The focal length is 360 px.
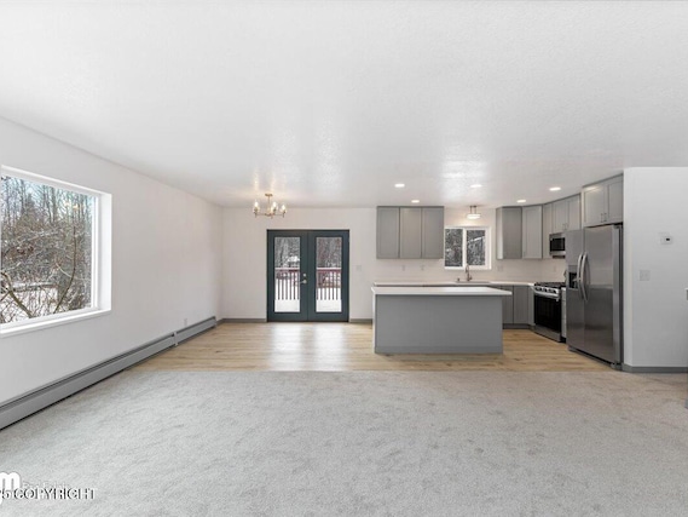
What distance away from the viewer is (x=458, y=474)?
7.60 ft

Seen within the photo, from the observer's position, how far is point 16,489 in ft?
7.29

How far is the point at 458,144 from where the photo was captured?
351cm

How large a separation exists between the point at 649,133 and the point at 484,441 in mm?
3015

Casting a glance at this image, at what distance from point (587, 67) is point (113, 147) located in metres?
4.11

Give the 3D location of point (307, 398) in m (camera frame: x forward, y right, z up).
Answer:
(3.60, -0.35, -1.39)

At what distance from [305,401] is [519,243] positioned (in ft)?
19.2

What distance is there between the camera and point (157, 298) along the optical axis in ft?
17.5

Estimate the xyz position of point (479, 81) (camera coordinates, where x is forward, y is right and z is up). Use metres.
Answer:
(2.26, 0.85, 1.11)

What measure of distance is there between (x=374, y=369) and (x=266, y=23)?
387cm

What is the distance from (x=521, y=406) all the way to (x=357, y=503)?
2075 millimetres

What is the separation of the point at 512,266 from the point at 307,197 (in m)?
4.64

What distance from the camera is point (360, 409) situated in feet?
10.9

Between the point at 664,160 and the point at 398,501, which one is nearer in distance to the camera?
the point at 398,501

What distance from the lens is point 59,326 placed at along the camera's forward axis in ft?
11.7

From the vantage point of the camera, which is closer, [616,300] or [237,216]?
[616,300]

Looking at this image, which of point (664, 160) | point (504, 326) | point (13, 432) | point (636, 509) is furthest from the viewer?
point (504, 326)

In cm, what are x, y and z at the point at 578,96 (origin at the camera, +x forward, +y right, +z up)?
(245, 160, 111)

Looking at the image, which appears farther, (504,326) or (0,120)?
(504,326)

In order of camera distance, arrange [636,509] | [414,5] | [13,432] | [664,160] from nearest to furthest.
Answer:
[414,5], [636,509], [13,432], [664,160]

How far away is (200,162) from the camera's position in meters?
4.33

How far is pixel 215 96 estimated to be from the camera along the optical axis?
2.54 meters

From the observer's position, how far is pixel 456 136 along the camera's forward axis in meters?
3.27
